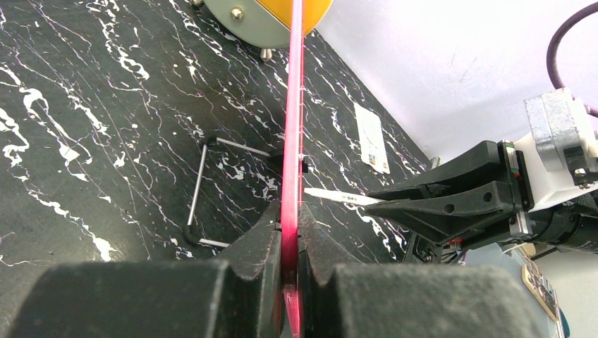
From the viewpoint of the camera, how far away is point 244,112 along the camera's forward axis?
1.639ft

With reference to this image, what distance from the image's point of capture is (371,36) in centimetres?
78.1

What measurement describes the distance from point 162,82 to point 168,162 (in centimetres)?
13.0

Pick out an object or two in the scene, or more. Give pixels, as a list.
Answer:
- wire stand [198,182]

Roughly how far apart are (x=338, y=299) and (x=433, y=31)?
824 mm

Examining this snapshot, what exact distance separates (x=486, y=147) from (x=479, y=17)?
578 millimetres

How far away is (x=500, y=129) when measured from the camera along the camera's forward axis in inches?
29.61

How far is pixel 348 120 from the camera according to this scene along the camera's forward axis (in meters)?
0.680

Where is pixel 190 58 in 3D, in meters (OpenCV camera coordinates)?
(-0.164, -0.183, 0.487)

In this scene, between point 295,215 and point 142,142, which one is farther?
point 142,142

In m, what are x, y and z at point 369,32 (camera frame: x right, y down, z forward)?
(0.195, -0.358, 0.778)

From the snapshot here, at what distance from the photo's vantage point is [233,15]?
52.2 centimetres

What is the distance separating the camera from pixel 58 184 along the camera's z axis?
29.7cm

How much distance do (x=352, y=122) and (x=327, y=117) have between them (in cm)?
8.1

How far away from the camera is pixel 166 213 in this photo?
1.136ft

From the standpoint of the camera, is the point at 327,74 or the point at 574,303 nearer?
the point at 327,74

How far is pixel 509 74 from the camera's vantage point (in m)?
0.681

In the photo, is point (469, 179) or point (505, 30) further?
point (505, 30)
